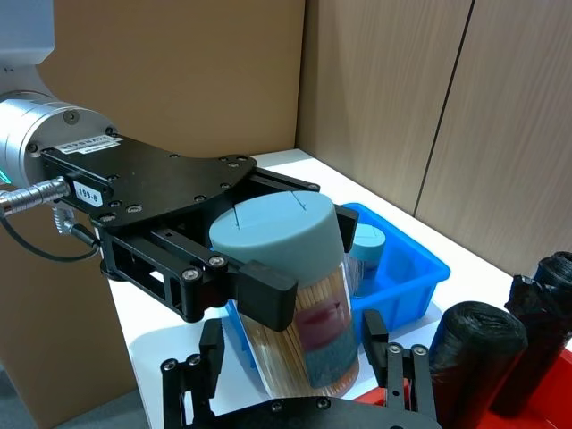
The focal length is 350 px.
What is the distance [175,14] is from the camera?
625 millimetres

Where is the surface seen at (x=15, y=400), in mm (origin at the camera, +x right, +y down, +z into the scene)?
(-741, 513, 965)

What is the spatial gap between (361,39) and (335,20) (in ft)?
0.280

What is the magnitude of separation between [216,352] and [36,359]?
2.812 feet

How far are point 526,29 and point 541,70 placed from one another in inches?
2.13

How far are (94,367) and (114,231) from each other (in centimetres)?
93.1

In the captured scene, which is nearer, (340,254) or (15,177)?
(340,254)

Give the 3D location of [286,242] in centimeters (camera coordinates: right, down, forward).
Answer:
(0.1, 0.9, 11.8)

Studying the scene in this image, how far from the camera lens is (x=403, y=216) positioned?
0.644m

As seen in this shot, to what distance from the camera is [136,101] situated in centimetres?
66.0

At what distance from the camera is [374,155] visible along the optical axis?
69.2cm

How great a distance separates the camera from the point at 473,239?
550 millimetres

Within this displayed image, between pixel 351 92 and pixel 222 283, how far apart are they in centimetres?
66.2

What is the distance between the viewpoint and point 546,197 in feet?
1.474

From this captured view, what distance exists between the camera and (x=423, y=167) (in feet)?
1.975

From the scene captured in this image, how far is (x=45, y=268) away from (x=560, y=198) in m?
0.862

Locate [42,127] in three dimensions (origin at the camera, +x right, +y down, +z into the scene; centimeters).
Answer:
(-11.9, -4.3, 17.2)

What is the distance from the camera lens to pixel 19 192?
149 mm

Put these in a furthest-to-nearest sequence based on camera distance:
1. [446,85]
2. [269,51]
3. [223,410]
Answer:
[269,51]
[446,85]
[223,410]

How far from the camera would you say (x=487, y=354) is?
19.1 cm

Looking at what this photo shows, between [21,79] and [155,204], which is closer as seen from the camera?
[155,204]

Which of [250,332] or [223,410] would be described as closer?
[250,332]

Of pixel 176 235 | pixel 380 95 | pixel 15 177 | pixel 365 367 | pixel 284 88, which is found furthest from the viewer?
pixel 284 88
